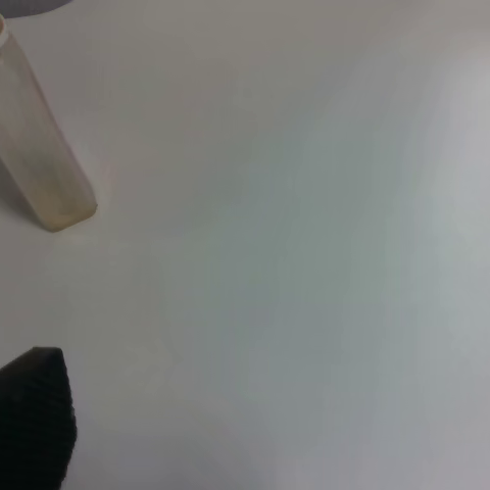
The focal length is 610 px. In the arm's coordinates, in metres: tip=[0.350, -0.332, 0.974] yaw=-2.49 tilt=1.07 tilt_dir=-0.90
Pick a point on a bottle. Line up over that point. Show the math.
Bottle: pixel (35, 142)
Where the gripper would land: below the image
Error right in the image ≈ -0.210 m
Error up in the image ≈ 0.289 m
Image right, in the arm's axes = (cos(yaw), sin(yaw)) = (cos(-2.49), sin(-2.49)) = (-0.795, -0.606)
Image up, in the arm's axes = (-sin(yaw), cos(yaw)) = (0.606, -0.795)
Move = error right × image right + error up × image up = -0.210 × (-0.795, -0.606) + 0.289 × (0.606, -0.795) = (0.342, -0.102) m
New position = tip + move = (0.350, -0.332) + (0.342, -0.102) = (0.692, -0.434) m
Distance to move = √(0.342² + (-0.102)²) = 0.357 m
Lined up before moving (within 0.02 m)? 0.357 ≥ 0.02, so no
